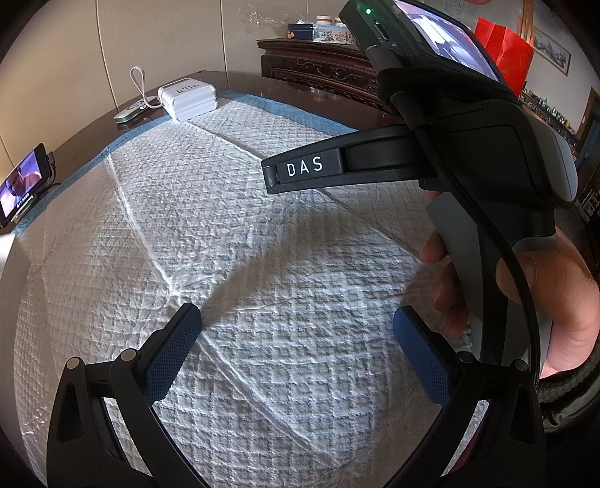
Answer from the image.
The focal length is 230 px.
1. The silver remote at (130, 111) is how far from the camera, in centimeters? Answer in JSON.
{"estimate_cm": 29.8}
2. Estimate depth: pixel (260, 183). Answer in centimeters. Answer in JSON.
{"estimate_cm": 17.3}
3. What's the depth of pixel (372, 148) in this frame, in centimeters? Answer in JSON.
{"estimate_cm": 6.6}
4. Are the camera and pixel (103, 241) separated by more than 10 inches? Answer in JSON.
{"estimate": false}
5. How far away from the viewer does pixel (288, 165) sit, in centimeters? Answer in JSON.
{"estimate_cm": 9.9}
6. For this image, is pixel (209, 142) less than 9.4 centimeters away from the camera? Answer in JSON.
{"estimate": false}
